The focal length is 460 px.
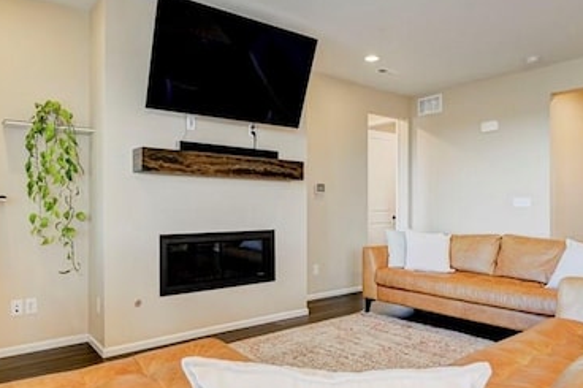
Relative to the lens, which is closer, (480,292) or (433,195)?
(480,292)

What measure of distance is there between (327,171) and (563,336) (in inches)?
131

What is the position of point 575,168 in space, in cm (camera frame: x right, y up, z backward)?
(347, 31, -549)

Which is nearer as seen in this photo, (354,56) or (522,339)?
(522,339)

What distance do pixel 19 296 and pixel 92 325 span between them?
552 millimetres

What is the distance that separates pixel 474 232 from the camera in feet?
18.3

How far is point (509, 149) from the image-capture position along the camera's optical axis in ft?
17.2

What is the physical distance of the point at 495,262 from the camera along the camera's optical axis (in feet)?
13.6

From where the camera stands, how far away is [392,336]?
366 cm

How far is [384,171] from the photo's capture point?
268 inches

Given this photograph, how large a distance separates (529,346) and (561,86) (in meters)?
3.73

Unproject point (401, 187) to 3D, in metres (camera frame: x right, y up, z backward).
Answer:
(1.53, 0.09, -6.27)

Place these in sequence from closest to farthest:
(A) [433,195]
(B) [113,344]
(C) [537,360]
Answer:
(C) [537,360] < (B) [113,344] < (A) [433,195]

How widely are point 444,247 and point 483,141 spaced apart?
1849 millimetres

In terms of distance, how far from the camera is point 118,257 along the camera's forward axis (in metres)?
3.34

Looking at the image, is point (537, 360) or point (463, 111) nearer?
point (537, 360)

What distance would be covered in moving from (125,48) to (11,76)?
32.9 inches

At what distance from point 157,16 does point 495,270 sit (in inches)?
139

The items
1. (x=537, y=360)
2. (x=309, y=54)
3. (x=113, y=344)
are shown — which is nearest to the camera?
(x=537, y=360)

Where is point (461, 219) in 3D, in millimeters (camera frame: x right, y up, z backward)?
(2164, -319, -5742)

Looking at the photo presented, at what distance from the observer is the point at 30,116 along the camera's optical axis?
11.2 feet

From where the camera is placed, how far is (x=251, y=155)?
3.99 meters

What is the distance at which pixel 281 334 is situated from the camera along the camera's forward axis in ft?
12.3
